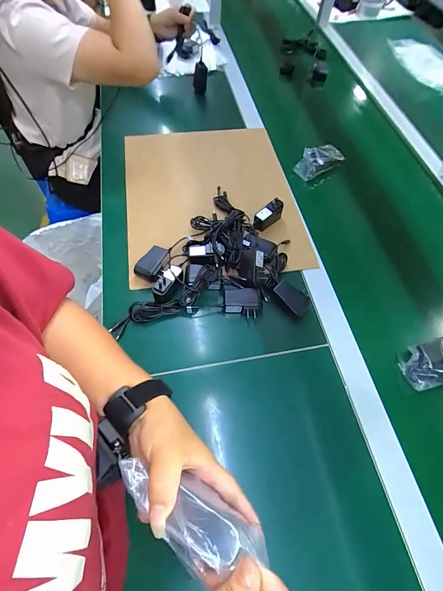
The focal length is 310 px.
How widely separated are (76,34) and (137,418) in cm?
74.6

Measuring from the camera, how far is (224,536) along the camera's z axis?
0.722 ft

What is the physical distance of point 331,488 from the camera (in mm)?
524

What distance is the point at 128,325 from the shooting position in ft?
1.88

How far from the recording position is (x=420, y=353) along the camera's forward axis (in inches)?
21.20

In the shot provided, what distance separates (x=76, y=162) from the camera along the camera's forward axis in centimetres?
94.0

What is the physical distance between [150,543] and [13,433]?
40.5cm

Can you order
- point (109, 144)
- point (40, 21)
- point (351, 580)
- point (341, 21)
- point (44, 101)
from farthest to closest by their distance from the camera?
point (341, 21) > point (109, 144) > point (44, 101) > point (40, 21) > point (351, 580)

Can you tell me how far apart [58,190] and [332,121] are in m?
1.02

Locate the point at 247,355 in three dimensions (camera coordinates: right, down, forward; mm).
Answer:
(46, 106, 552)

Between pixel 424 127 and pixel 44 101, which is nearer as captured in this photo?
pixel 44 101

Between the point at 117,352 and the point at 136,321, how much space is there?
247 millimetres

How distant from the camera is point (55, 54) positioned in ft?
2.15

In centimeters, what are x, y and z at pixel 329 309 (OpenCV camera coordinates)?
(20.6, 2.7, 60.1)

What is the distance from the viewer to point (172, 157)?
0.79 metres

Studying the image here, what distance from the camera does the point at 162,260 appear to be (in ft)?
2.02

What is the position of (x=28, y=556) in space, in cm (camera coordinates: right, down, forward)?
(-10.5, 14.1, 17.0)

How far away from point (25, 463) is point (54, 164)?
0.91 m

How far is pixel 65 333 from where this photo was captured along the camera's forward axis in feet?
1.05

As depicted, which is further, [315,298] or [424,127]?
[424,127]

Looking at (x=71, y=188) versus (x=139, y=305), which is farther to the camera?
(x=71, y=188)

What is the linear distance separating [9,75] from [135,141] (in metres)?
0.30

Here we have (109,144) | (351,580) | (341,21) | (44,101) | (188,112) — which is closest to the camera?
(351,580)
